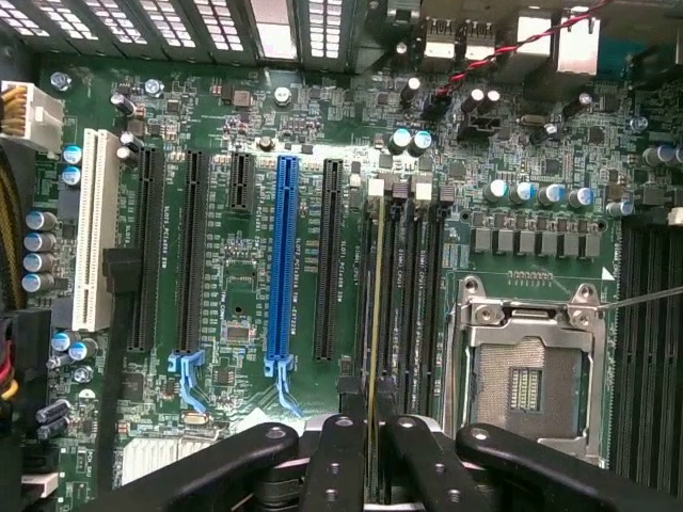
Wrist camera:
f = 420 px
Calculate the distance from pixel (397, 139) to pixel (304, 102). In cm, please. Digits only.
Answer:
4.7
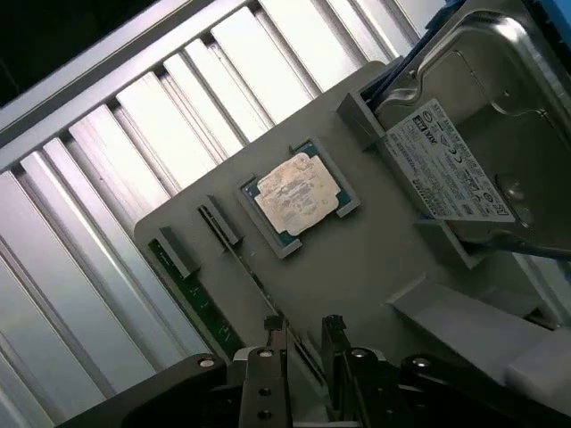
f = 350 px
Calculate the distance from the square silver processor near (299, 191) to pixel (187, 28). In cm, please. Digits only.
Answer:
13.8
